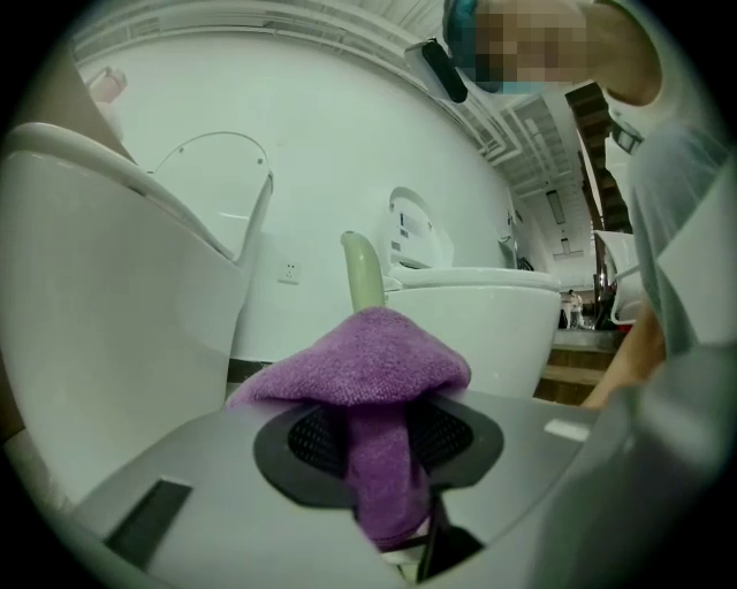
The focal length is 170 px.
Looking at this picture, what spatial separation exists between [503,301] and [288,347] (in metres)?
0.690

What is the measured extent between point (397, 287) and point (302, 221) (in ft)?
1.576

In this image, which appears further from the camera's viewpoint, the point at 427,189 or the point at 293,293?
the point at 427,189

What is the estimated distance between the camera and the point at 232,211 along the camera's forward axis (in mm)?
341

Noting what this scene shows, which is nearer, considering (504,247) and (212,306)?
(212,306)

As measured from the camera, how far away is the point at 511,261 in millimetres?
1651

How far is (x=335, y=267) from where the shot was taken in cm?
72.0

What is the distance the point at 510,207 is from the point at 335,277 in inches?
106.29

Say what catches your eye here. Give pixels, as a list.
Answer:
- cloth [370,379]

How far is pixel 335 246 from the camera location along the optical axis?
2.376 feet

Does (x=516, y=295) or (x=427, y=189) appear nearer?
(x=516, y=295)

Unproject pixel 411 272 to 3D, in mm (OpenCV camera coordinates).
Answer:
(123, -63, 509)

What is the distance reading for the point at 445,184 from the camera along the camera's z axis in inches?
46.00

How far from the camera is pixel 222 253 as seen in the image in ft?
0.807

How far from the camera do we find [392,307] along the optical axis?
1.777ft

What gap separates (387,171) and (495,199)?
1.638 meters

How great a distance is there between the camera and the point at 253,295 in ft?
1.868

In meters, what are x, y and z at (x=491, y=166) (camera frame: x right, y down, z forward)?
(1.694, -1.787, 1.825)
